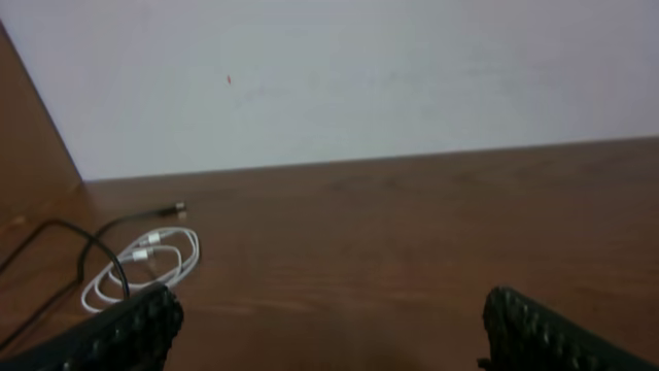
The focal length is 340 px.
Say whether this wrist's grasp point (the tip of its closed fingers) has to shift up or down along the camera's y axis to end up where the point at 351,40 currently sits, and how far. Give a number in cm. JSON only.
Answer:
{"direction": "up", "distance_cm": 26.5}

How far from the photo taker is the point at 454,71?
1.802ft

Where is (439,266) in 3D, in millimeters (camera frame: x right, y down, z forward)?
(114, 86, 357)

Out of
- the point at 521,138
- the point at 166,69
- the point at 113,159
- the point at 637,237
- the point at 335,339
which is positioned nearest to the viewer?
the point at 335,339

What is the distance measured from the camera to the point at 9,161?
0.539 m

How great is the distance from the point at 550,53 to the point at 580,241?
33.0 centimetres

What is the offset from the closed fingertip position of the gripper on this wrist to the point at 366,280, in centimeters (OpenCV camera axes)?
(3.6, 6.5, 25.4)

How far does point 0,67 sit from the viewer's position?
0.536m

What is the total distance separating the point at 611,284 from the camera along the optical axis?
1.019 feet

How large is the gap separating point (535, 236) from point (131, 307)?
416mm

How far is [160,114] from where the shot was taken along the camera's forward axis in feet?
1.963

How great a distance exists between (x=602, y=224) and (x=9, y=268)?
0.745m

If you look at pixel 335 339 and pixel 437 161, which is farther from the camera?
pixel 437 161

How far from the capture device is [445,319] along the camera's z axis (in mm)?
297

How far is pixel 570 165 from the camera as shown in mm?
521

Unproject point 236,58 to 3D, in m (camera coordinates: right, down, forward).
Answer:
(-0.158, -0.210, 0.549)

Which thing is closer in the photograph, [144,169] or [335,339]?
[335,339]

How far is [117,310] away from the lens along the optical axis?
0.073 metres

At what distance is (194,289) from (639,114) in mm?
754

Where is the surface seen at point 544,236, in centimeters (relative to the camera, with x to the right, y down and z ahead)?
(24.3, 5.8, 38.1)

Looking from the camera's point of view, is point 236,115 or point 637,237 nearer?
point 637,237

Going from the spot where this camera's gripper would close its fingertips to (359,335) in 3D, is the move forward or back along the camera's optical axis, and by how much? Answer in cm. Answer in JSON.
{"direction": "forward", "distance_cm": 19.7}

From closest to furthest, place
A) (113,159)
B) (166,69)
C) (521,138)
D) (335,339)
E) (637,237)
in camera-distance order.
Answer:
(335,339), (637,237), (166,69), (521,138), (113,159)

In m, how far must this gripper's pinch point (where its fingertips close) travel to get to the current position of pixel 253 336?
0.242

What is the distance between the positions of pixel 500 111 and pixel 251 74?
0.433 metres

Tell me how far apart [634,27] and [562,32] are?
10.7cm

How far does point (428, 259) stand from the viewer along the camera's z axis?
368mm
